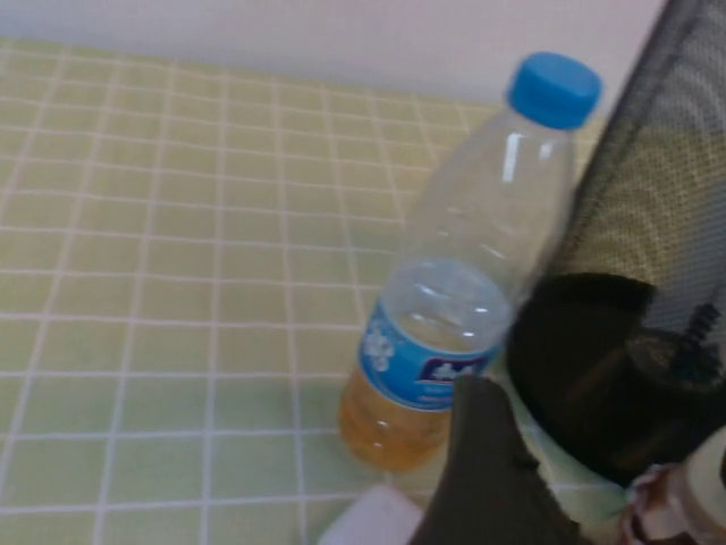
The distance from the surface at [227, 144] to the surface at [374, 242] is 16.0 cm.
Relative to the camera, the surface at [166, 488] sits at a depth of 34.0 cm.
The range from the camera to the surface at [109, 185] is 50.5 cm.
Seen from the camera, the surface at [374, 242] lies at a depth of 51.2 cm.
The photo places the surface at [227, 144] at a depth of 57.3 cm.
Relative to the camera, the surface at [639, 83] sits at a depth of 33.2 cm.
Of the surface at [332, 470] and the surface at [74, 248], the more distant from the viewpoint is the surface at [74, 248].
Measured point to point, the surface at [74, 248] and the surface at [109, 185] are 7.3 cm apart.
